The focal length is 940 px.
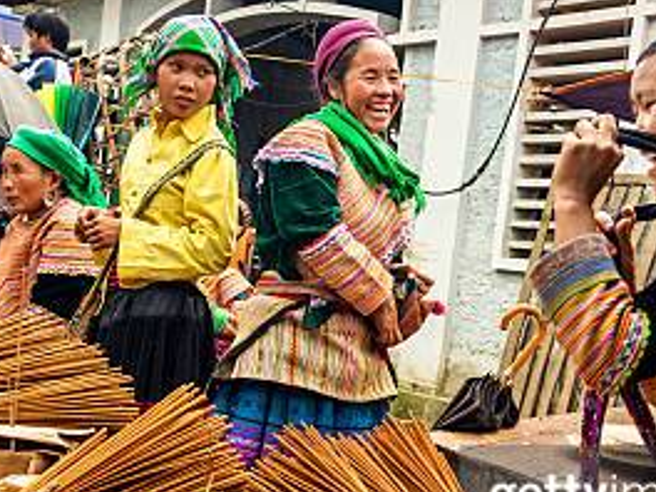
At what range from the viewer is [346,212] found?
282 centimetres

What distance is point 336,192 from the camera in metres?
2.75

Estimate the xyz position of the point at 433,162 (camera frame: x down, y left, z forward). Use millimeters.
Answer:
(-595, -771, 6994)

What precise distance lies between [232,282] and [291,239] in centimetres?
91

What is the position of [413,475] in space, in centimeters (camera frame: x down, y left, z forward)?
(55, -21, 223)

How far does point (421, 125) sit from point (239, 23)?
2.82 m

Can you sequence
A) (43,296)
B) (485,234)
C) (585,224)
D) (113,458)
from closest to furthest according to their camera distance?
1. (585,224)
2. (113,458)
3. (43,296)
4. (485,234)

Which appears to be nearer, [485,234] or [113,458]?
[113,458]

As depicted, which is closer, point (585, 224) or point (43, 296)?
point (585, 224)

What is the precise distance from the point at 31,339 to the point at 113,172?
4645mm

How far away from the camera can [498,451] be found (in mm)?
2727

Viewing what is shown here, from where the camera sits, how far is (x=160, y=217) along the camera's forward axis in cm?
307

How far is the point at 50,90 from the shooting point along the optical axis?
6273mm

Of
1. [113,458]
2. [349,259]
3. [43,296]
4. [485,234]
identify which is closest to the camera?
[113,458]

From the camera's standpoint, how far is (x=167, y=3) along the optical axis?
386 inches

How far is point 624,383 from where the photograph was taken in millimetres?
1301

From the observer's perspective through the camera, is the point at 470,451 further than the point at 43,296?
No

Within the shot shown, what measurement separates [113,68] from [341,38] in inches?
233

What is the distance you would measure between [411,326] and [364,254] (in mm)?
372

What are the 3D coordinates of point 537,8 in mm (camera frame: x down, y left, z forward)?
(-1557, -1393, 6464)

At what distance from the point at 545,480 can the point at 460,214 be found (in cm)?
495

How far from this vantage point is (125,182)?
3191 mm

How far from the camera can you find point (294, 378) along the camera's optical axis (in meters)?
2.73
